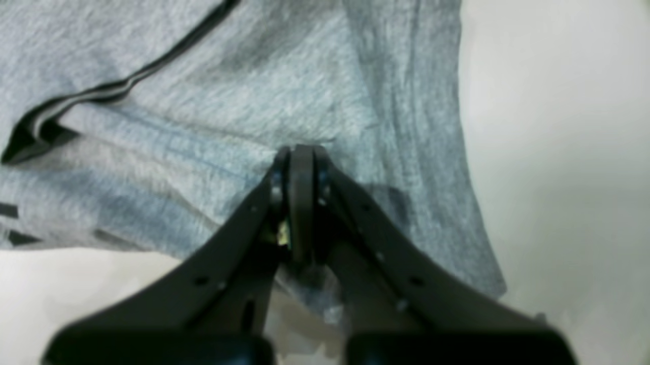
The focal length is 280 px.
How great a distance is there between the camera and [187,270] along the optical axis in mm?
61

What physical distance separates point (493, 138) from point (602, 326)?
0.10 m

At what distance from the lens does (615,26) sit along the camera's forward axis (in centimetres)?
10.3

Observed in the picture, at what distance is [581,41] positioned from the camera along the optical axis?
0.343 ft

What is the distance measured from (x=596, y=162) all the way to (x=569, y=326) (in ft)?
0.24

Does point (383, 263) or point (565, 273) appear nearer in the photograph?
point (383, 263)

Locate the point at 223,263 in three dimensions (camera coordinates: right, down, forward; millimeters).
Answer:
(-23, 18, 63)

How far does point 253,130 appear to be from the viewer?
115 mm

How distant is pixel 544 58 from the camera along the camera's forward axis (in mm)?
107

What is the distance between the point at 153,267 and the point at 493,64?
0.541 feet

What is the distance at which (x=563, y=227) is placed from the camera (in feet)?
0.38

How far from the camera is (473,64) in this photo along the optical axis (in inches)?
4.33

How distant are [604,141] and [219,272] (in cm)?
14.7

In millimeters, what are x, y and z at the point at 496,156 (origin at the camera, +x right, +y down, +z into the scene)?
(71, -11, 115)

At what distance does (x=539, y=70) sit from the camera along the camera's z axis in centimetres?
10.8

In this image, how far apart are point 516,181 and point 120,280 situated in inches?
7.14

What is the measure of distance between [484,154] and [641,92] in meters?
0.06

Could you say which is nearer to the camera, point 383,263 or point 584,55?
point 383,263

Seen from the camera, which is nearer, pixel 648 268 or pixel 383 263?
pixel 383 263

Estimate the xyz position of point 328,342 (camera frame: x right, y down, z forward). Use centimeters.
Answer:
(0.1, 7.4, 12.9)

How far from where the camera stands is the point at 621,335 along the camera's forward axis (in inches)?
4.79
